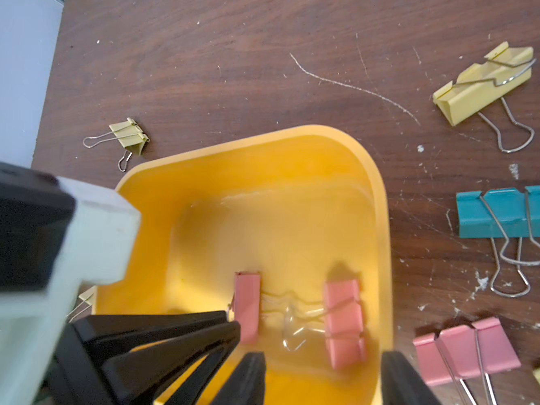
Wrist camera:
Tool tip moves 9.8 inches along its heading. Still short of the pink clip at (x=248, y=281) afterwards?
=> Nope
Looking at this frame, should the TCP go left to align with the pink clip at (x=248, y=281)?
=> Yep
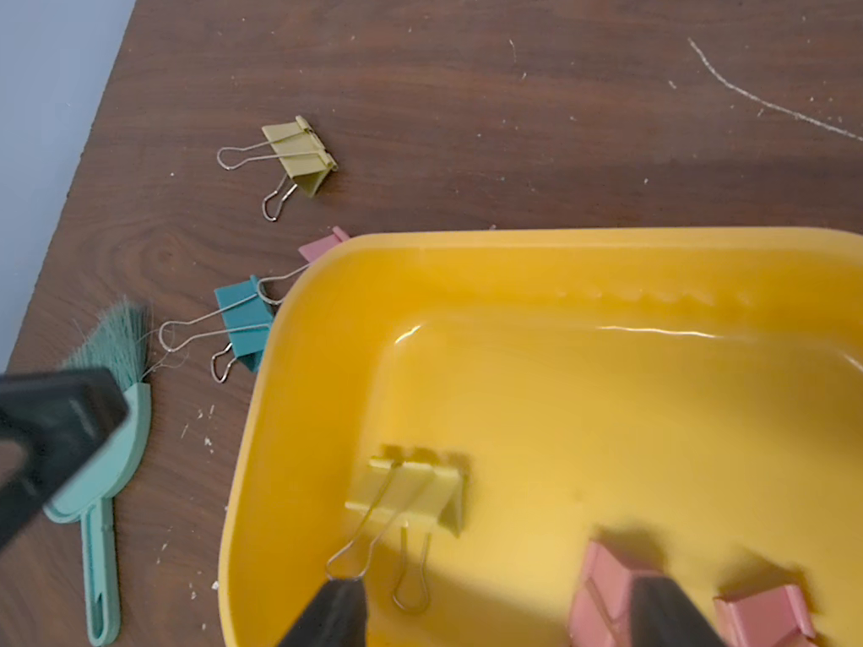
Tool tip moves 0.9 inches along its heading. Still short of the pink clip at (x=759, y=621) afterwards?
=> Yep
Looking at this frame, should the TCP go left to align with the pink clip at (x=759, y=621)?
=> Nope
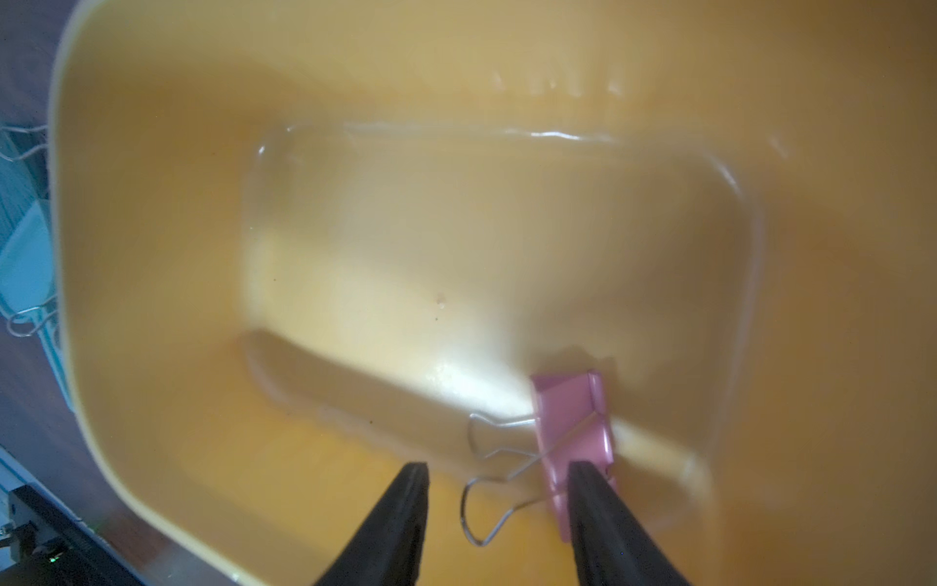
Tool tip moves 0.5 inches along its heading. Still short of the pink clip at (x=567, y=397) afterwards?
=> Yep
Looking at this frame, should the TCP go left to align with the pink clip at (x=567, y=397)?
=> Nope
